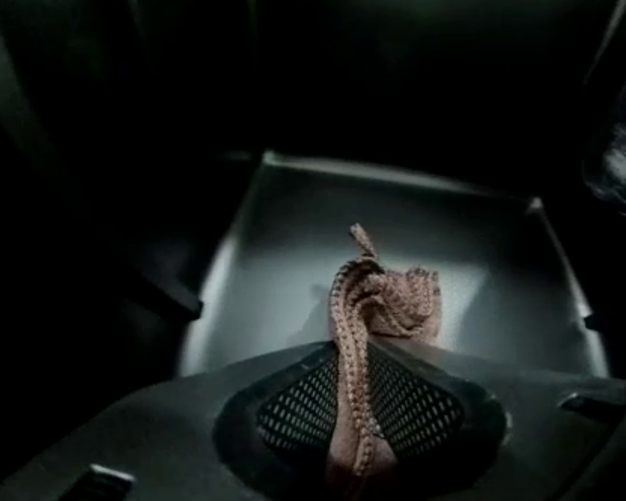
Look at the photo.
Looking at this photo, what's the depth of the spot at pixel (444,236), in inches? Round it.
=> 6 in
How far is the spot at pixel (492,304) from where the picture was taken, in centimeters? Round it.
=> 12 cm
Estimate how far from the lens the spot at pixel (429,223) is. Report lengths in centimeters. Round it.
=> 16 cm
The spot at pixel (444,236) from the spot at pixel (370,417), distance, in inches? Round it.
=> 5 in
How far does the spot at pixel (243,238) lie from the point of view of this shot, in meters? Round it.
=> 0.16 m
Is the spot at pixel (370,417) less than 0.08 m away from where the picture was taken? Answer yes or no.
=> No
